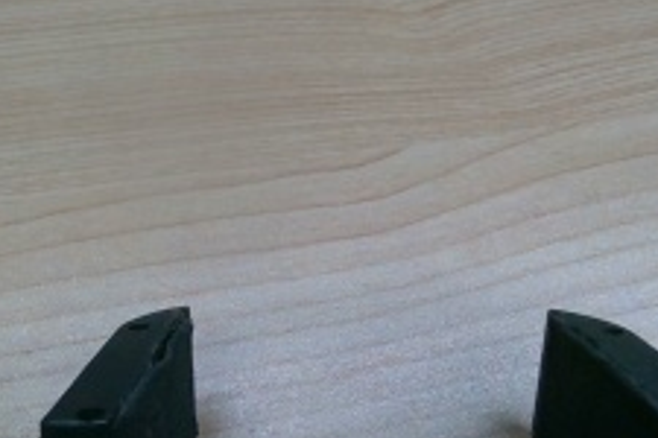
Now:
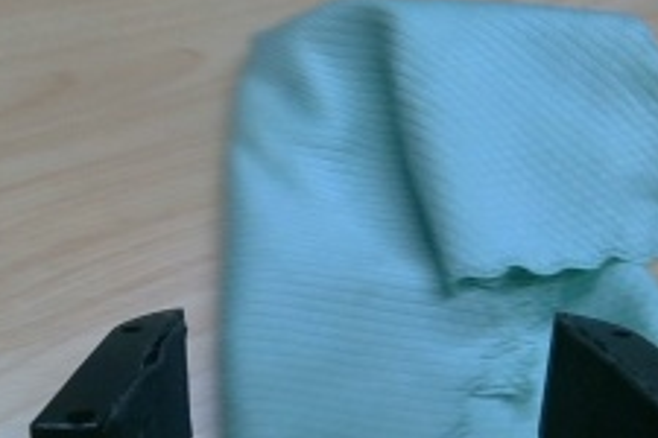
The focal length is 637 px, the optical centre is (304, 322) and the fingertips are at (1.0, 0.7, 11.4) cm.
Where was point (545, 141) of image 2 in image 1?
out of view
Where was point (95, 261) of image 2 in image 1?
[584, 64]
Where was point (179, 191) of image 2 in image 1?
out of view
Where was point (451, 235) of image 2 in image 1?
out of view
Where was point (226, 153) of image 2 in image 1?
out of view
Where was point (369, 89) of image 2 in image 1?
out of view
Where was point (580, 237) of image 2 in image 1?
out of view
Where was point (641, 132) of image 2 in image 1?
out of view
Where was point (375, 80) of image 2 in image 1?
out of view
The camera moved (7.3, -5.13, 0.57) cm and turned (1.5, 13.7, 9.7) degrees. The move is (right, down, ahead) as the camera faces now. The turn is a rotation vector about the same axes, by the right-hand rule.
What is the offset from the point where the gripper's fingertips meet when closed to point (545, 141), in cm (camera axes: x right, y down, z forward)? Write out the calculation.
Same point in image 1: out of view, so can't triangulate
Estimated depth ≈ 17.2 cm
Right of the camera = (x − centre x) × depth / focal length = (545 − 304) × 17.2 / 637 = 6.5 cm
Down from the camera = (y − centre y) × depth / focal length = (141 − 322) × 17.2 / 637 = -4.9 cm
Offset = (right, down, depth) − fingertips = (6.5, -4.9, 17.2) − (1.0, 0.7, 11.4) = (5.5, -5.6, 5.8) cm
Would closing now pinch that exact spot? no
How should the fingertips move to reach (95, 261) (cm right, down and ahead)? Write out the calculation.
Same point in image 1: (584, 64)
Lens distortion: small
Corrected for the turn = (584, 64) rotated by (-1.5, -13.7, -9.7) degrees = (374, 71)
Disparity in x = 374 − 95 = 279 px
Pixels from centre = 374 − 304 = 70 px
Depth = (focal length × move right − pixels from centre × move ahead) / disparity = (637 × 7.3 − 70 × 0.57) / 279 = (4650.1 − 39.9) / 279 = 4610.2 / 279 = 16.5 cm
Right of the camera = (x − centre x) × depth / focal length = (95 − 304) × 16.5 / 637 = -5.4 cm
Down from the camera = (y − centre y) × depth / focal length = (261 − 322) × 16.5 / 637 = -1.6 cm
Offset = (right, down, depth) − fingertips = (-5.4, -1.6, 16.5) − (1.0, 0.7, 11.4) = (-6.4, -2.3, 5.1) cm
Would closing now pinch that exact spot? no
